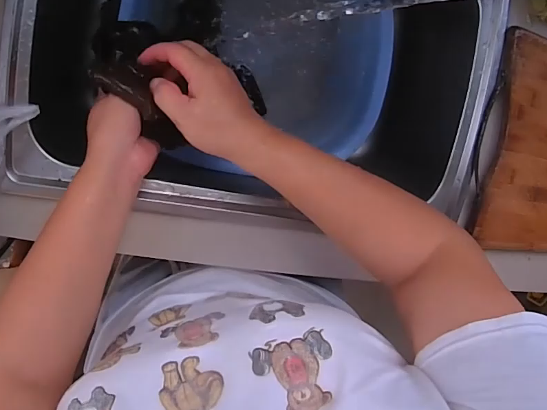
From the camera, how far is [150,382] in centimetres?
24.1

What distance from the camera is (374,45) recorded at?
497 mm

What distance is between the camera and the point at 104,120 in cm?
33.8

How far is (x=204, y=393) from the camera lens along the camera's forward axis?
9.18 inches

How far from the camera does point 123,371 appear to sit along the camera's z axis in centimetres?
24.8

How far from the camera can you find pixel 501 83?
428 mm

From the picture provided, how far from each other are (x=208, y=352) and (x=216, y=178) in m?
0.24

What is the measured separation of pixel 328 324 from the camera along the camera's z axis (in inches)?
10.85

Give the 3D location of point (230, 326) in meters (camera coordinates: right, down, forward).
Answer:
(-0.028, 0.083, 0.281)

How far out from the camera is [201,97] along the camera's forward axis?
0.34 meters

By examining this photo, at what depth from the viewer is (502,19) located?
1.347ft

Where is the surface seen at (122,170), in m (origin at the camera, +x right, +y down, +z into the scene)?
(-0.127, -0.030, 0.341)

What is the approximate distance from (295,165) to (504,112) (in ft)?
0.97

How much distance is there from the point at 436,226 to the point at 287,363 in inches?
7.08

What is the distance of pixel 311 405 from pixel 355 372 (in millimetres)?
33

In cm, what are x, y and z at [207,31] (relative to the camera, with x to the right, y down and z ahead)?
(-7.9, -22.1, 50.2)
